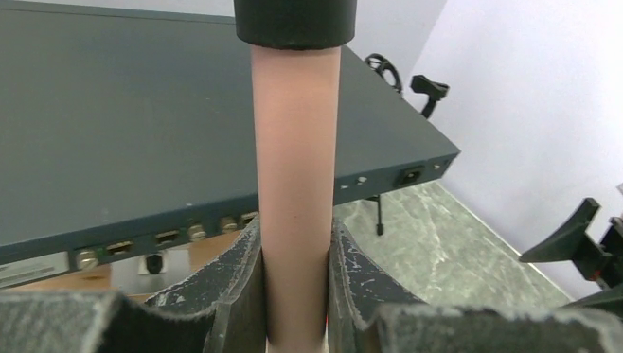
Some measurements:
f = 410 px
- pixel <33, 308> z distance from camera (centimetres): 3
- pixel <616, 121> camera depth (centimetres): 73
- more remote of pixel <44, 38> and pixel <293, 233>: pixel <44, 38>
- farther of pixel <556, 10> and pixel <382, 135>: pixel <556, 10>
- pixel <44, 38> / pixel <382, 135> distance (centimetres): 32
